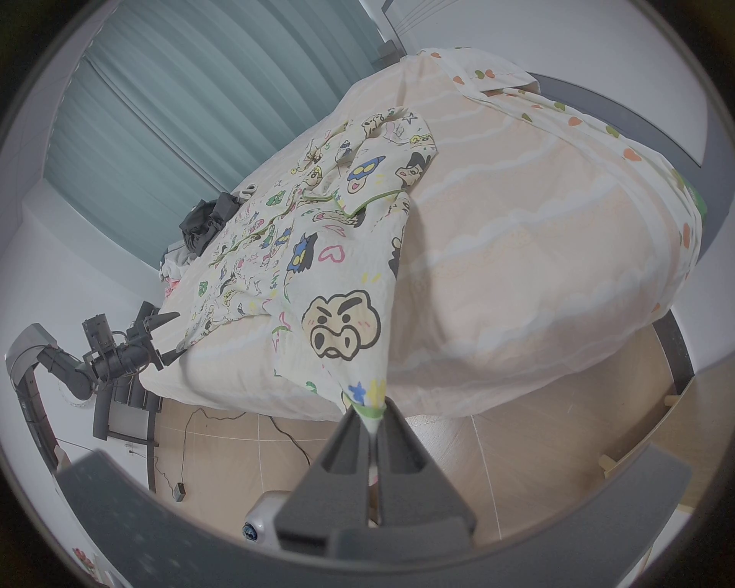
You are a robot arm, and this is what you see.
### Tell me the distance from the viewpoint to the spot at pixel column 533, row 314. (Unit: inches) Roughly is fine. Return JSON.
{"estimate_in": 4}

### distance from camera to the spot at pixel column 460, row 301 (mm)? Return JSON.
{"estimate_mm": 132}

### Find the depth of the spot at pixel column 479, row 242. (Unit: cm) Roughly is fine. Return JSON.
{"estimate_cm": 14}

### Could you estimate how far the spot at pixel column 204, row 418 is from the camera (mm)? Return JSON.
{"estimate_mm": 884}

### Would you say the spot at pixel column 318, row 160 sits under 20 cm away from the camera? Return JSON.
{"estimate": false}

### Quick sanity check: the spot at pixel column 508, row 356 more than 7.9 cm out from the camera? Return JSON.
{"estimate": true}

